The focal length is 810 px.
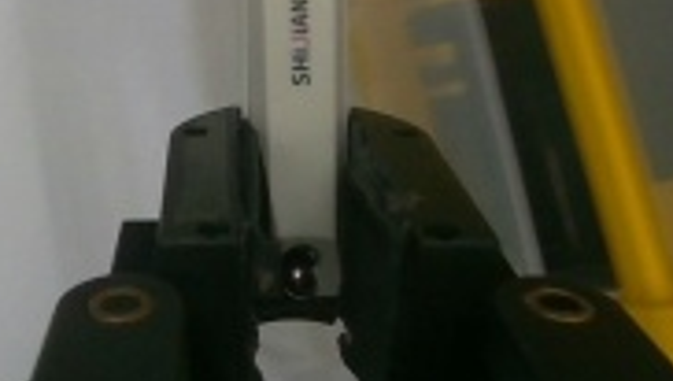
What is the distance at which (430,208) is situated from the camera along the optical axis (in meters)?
0.082

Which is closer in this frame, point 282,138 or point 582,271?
point 282,138

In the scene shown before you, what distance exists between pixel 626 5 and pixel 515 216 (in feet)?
0.200

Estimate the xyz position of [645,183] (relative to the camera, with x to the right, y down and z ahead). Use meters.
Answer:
(0.076, -0.002, 0.215)

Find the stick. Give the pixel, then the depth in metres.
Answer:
(297, 9), 0.090 metres

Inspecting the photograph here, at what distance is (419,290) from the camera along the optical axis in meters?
0.076

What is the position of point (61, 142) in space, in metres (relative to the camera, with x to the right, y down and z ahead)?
(-0.100, -0.017, 0.280)

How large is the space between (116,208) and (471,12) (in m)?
0.140

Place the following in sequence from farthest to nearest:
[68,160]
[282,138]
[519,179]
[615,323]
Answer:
[68,160] → [519,179] → [282,138] → [615,323]

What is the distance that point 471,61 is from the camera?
234mm

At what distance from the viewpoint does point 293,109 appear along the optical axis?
0.093 m

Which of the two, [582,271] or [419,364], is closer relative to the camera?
[419,364]

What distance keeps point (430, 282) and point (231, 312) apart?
0.018 metres

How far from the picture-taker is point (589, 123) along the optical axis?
221mm

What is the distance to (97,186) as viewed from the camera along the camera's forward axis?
11.12 inches

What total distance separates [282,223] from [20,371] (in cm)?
20.7

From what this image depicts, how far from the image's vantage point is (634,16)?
0.208 m

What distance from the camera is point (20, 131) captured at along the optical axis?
275mm
